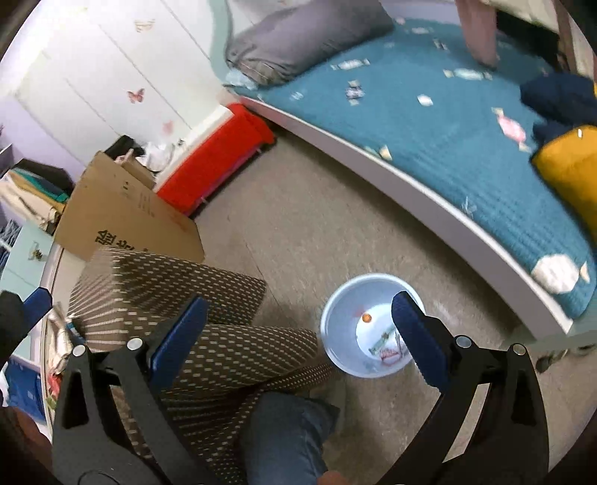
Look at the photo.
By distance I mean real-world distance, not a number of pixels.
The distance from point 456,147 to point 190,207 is 58 inches.
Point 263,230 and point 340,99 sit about 28 inches from each other.
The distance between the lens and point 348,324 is 26 inches.
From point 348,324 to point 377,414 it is 14 inches.
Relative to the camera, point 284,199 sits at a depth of 46 inches.
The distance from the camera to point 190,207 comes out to 55 inches.
